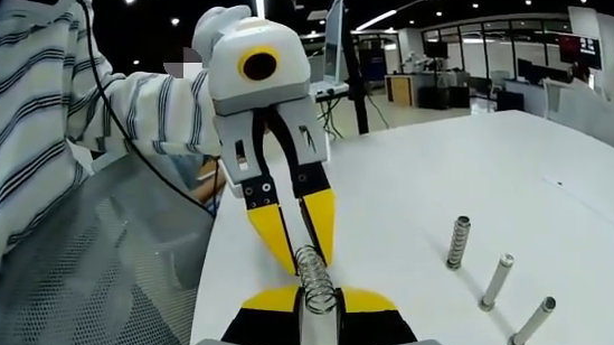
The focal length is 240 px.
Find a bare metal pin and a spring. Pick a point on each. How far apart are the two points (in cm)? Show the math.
Bare metal pin: pixel (504, 264), depth ~ 12.5 cm
Spring: pixel (319, 291), depth ~ 11.5 cm
Gap in the image plane ~ 13.7 cm
Depth gap = 12.5 - 11.5 = 1.0 cm
Distance = sqrt(gap in the image plane**2 + depth gap**2) = sqrt(13.7**2 + 1.0**2) = 13.7 cm
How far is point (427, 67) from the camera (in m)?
4.22
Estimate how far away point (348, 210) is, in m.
0.34
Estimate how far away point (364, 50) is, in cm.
512.9
